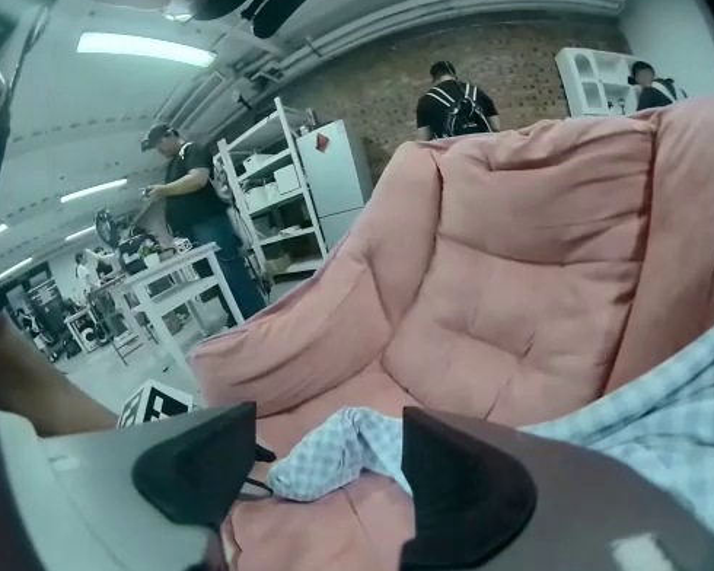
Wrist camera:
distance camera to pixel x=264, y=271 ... 2.7 m
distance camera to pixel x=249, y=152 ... 2.5 m
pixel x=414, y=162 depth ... 0.5 m
